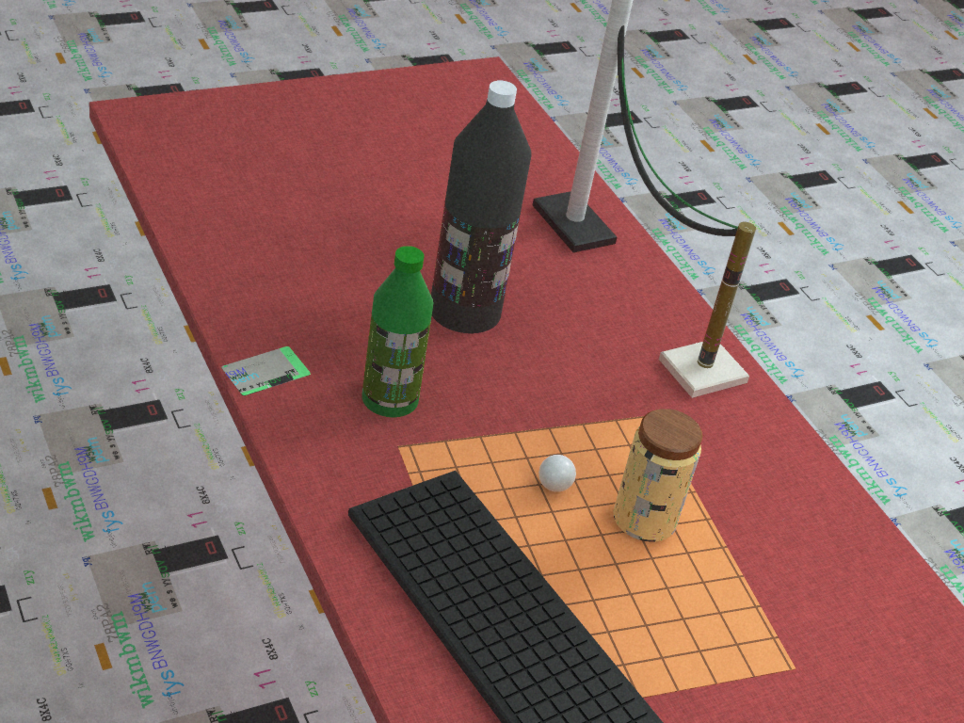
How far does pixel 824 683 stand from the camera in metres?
1.489

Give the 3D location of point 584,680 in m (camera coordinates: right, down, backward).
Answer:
(0.096, 0.298, -1.428)

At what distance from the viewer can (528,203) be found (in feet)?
6.709

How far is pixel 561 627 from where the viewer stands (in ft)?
4.833

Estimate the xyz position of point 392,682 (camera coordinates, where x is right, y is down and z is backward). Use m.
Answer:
(-0.083, 0.298, -1.417)

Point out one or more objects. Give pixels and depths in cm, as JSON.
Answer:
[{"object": "ball", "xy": [557, 473], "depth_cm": 161.0}, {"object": "keyboard", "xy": [495, 608], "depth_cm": 147.9}]

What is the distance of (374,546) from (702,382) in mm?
475

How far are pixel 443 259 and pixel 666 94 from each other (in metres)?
1.993

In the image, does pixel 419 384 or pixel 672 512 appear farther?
pixel 419 384

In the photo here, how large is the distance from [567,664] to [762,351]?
1.594 meters

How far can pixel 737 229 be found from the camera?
1691mm

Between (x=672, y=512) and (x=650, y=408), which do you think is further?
(x=650, y=408)

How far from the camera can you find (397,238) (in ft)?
6.379

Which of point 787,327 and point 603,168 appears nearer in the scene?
point 787,327

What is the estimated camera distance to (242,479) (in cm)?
248.9

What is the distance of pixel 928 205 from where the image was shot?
11.230 ft

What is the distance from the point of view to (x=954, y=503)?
2.686 m

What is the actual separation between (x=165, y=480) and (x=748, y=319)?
1203 mm
